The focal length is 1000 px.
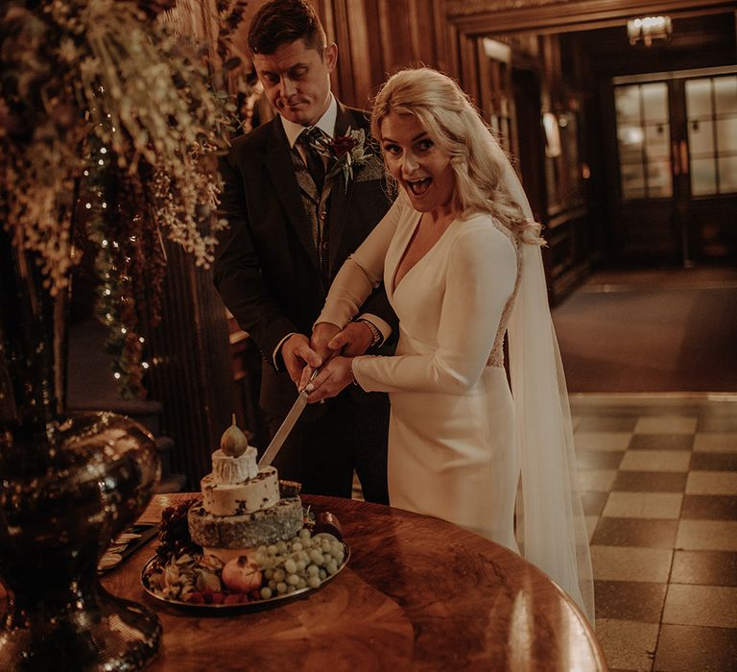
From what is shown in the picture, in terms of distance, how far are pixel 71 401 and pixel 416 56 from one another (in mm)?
2656

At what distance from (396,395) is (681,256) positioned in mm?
12020

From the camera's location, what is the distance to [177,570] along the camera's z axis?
168 centimetres

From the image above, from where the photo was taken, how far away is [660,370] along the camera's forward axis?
24.9ft

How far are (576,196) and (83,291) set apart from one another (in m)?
7.61

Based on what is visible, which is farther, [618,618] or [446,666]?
[618,618]

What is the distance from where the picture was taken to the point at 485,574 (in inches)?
66.6

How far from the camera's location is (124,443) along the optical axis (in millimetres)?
1479

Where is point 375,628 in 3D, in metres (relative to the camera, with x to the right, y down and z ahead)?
(0.01, 0.44, 1.52)

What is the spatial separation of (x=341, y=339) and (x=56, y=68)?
4.37 ft

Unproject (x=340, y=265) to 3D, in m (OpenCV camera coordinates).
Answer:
(-0.08, -0.20, 2.87)

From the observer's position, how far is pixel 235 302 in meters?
2.91

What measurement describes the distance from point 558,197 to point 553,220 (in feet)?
2.17

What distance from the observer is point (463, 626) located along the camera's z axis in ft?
4.93

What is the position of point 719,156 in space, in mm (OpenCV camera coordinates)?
(4601, -2348, 13125)

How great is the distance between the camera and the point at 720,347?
8180 millimetres

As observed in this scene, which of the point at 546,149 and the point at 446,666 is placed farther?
the point at 546,149

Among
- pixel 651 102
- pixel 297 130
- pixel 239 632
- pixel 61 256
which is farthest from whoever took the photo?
pixel 651 102

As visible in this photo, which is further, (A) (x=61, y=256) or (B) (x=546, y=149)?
(B) (x=546, y=149)

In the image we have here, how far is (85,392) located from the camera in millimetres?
5031

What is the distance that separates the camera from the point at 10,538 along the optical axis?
1.38 meters

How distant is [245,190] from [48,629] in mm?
1737

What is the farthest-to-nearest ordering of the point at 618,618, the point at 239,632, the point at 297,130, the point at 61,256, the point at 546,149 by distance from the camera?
1. the point at 546,149
2. the point at 618,618
3. the point at 297,130
4. the point at 239,632
5. the point at 61,256
